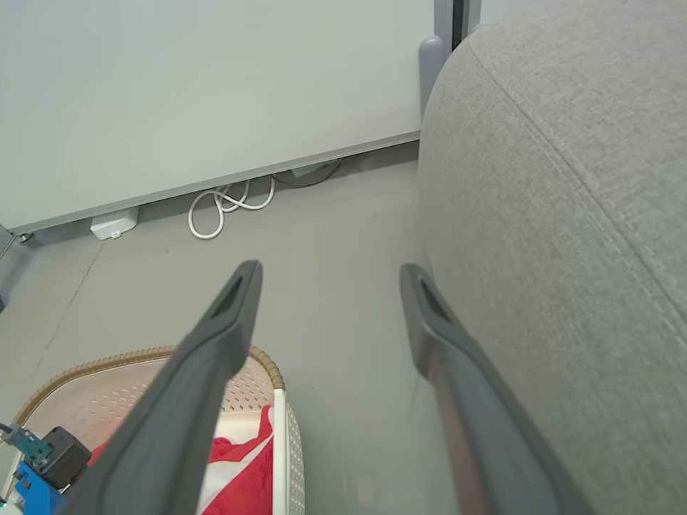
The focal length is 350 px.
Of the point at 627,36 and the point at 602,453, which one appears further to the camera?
the point at 627,36

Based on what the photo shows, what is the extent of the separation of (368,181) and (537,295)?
0.59m

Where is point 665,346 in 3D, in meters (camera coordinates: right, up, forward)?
(0.109, -0.030, 0.117)

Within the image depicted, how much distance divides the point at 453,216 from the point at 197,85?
500 millimetres

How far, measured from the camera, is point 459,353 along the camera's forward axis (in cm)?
7.3

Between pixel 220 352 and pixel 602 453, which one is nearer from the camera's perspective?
pixel 220 352

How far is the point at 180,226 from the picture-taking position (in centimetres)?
74.3

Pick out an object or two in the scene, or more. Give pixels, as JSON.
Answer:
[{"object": "white cable", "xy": [222, 207]}]

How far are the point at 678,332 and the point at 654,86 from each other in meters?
0.13

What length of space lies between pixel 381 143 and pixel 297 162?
17.1cm

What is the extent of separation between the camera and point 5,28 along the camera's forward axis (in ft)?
1.51

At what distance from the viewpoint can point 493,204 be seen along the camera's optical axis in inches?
8.42

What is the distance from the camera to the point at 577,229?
15.6 centimetres

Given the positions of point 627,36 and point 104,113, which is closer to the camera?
point 627,36

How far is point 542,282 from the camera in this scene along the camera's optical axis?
16.8cm

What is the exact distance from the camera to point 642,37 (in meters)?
0.20

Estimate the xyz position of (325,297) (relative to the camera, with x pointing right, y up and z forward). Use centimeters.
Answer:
(-2.9, -6.4, 56.0)

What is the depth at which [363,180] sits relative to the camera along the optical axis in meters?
0.73
